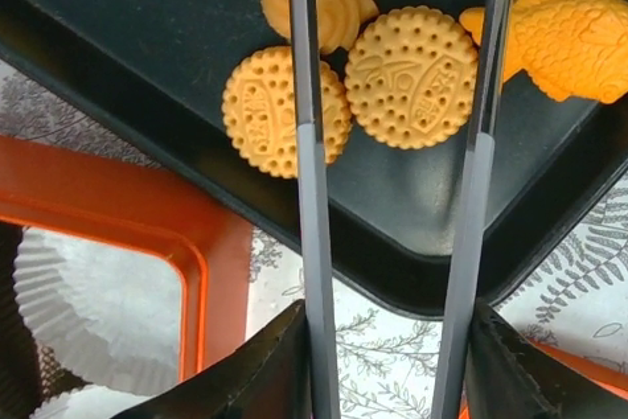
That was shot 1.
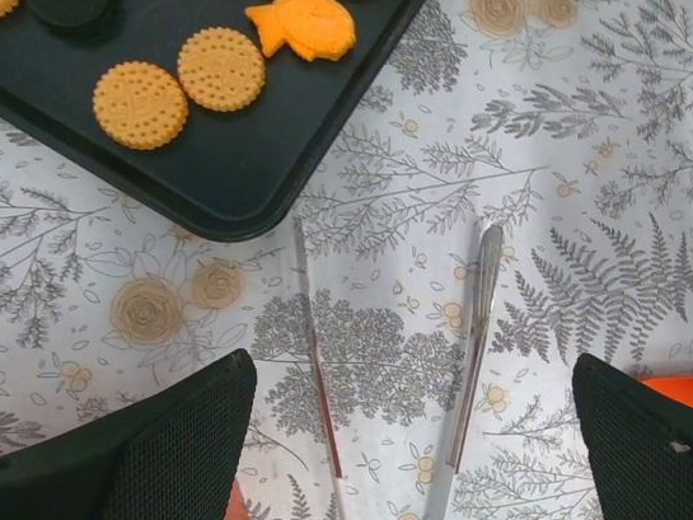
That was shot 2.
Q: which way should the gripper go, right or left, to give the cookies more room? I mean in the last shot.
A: right
